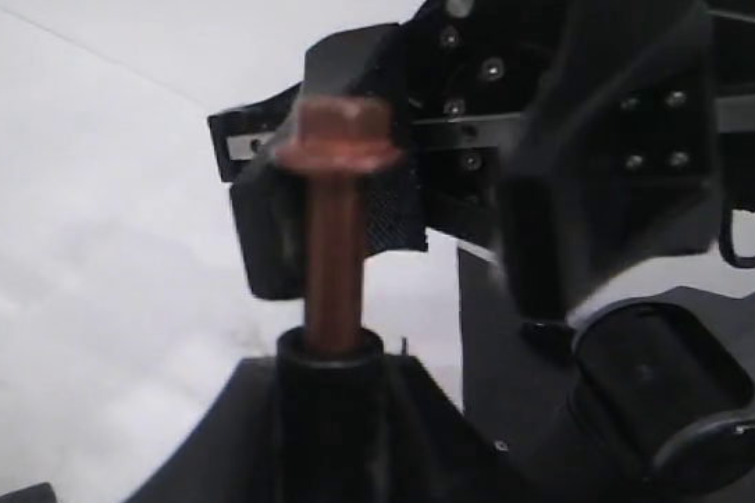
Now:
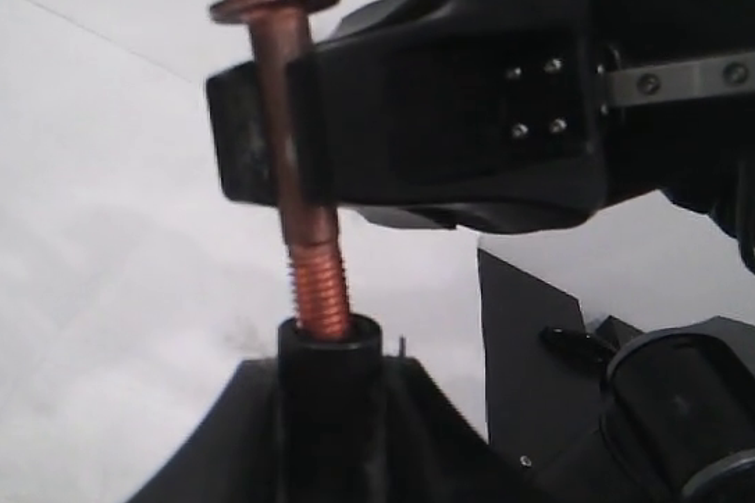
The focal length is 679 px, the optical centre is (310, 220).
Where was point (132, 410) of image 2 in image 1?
[94, 390]
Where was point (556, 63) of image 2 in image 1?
moved
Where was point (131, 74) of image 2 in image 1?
[109, 81]
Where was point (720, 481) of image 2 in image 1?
[688, 446]
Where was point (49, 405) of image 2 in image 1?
[7, 382]
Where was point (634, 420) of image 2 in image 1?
[602, 391]
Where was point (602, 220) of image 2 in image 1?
hidden
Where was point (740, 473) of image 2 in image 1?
[707, 436]
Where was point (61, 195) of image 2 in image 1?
[31, 188]
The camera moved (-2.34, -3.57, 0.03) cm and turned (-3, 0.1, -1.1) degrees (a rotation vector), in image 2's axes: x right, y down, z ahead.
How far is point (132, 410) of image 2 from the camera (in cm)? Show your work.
Same point in image 1: (94, 390)
Lens distortion: small
With the camera's turn undone = (94, 390) rotated by (3, -0.1, 1.1) degrees = (92, 349)
Disparity in y = 349 - 410 = -61 px
Pixels from centre = 349 - 220 = 129 px
Depth = (focal length · move down - pixels from centre · move ahead) / disparity = (679 · (-3.57) - 129 · 0.03) / (-61) = (-2424.03 - 3.87) / (-61) = -2427.9 / (-61) = 39.8 cm
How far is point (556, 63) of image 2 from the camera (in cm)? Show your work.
Same point in image 1: it moved, so can't triangulate
Depth ≈ 12.7 cm
